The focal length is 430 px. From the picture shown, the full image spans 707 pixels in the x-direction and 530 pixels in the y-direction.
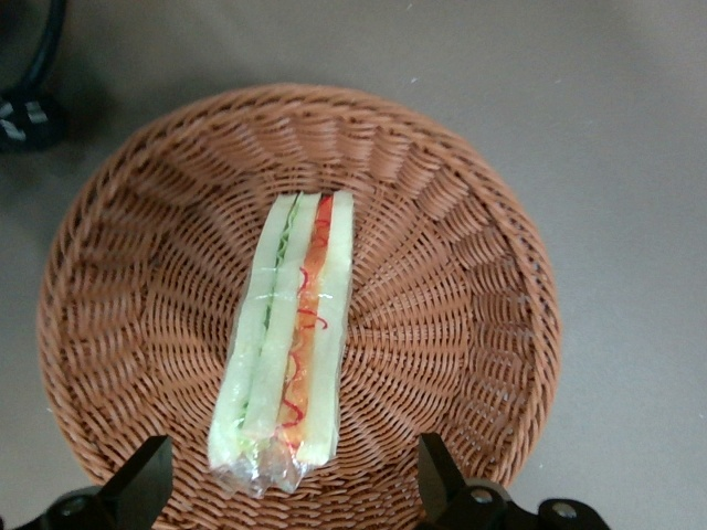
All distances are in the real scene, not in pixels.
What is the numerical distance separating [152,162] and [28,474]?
25.3cm

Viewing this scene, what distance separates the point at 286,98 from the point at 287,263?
8.4cm

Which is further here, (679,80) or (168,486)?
(679,80)

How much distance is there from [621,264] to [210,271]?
27.6cm

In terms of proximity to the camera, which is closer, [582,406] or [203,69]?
[203,69]

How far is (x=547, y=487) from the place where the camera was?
31.6cm

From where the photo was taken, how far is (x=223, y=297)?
0.276 metres

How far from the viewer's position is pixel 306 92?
21.8 cm

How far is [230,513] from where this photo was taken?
26.8 cm

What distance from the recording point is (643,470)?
31.6 cm

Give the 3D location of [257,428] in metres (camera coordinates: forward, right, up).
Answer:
(0.195, -0.045, -0.072)

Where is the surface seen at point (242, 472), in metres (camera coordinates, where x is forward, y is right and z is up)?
(0.197, -0.053, -0.093)

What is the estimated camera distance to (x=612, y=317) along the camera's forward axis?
0.978 feet

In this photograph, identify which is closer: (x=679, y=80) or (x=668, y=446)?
(x=679, y=80)

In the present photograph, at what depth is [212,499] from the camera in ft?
0.877

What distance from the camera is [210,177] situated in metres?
0.252

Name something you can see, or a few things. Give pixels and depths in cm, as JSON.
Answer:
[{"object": "sandwich", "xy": [291, 338], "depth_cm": 21.1}, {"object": "basket", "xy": [463, 221], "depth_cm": 25.5}]

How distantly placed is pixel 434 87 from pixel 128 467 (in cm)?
25.8
